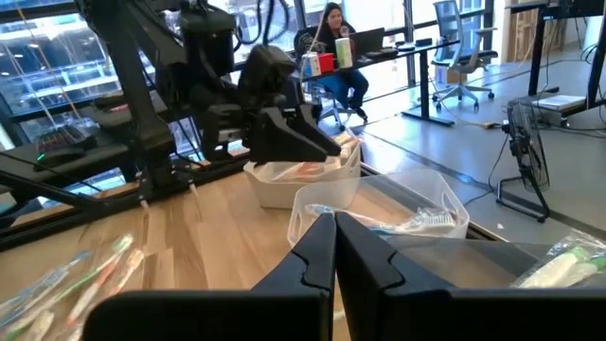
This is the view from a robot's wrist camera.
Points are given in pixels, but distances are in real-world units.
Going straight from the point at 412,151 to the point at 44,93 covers 139 inches.
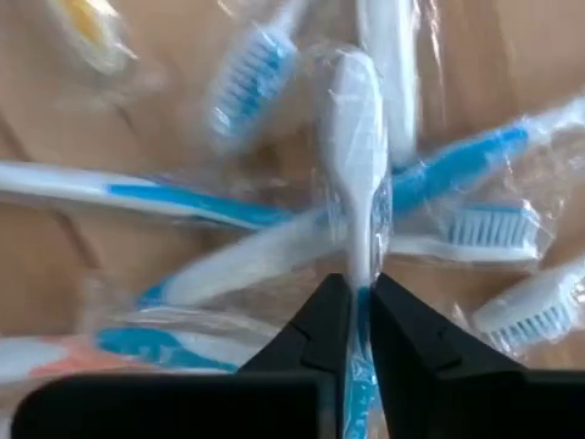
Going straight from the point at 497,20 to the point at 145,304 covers 5 inches.
